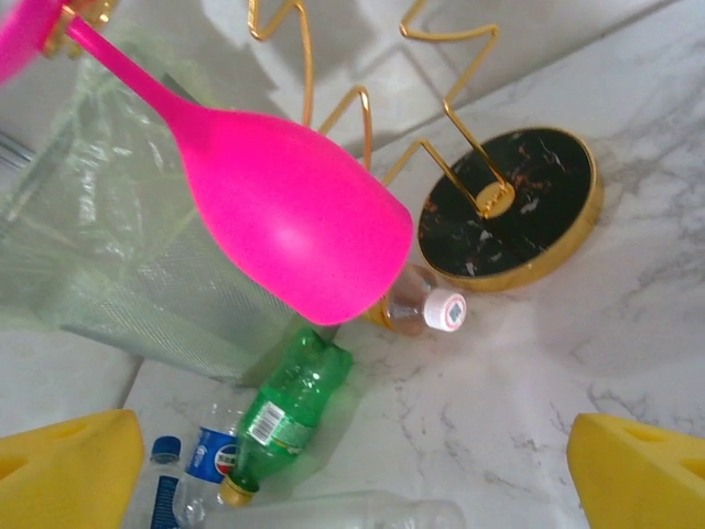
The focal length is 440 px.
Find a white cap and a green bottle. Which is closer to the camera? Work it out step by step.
White cap: at (444, 308), depth ≈ 31.4 cm
Green bottle: at (278, 427), depth ≈ 35.5 cm
Comparison: 31.4 < 35.5
Closer: white cap
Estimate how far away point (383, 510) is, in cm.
26.9
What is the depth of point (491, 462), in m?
0.278
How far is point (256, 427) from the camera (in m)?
0.358
